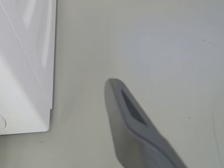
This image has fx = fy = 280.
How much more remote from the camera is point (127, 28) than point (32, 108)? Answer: 180 millimeters behind.
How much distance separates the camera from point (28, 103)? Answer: Looks like 333 millimeters.
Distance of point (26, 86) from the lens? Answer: The camera is 323 millimeters from point (26, 86).
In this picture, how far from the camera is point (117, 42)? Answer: Depth: 511 millimeters.
